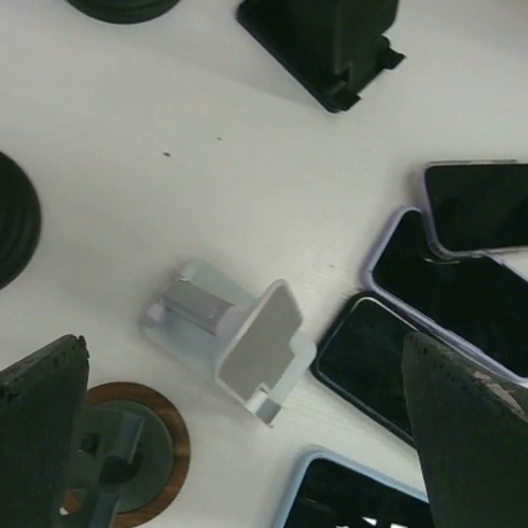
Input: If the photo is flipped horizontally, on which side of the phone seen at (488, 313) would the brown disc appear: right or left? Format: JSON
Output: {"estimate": "right"}
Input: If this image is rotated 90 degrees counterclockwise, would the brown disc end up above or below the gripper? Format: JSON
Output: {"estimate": "below"}
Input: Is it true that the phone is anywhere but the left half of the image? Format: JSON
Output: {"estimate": "yes"}
